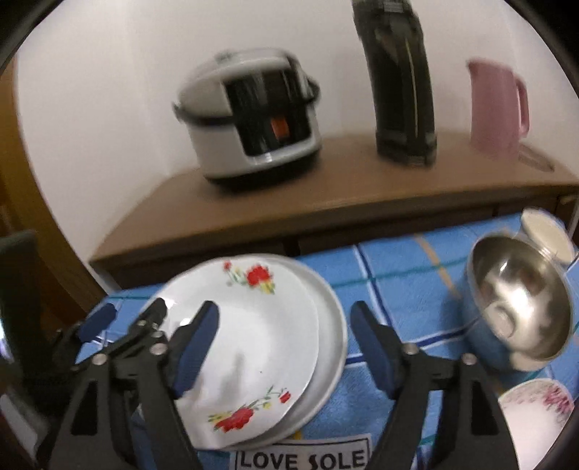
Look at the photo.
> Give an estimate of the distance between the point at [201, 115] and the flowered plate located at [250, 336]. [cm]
Around 26.9cm.
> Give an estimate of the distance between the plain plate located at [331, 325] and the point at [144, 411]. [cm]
Around 15.5cm.
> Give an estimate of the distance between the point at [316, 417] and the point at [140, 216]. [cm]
Around 45.0cm.
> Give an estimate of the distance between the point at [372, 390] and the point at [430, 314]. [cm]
Around 8.3cm.
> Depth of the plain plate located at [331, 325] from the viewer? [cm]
The camera is 17.2cm from the plain plate located at [331, 325].
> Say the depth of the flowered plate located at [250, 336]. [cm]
That's 18.2cm.
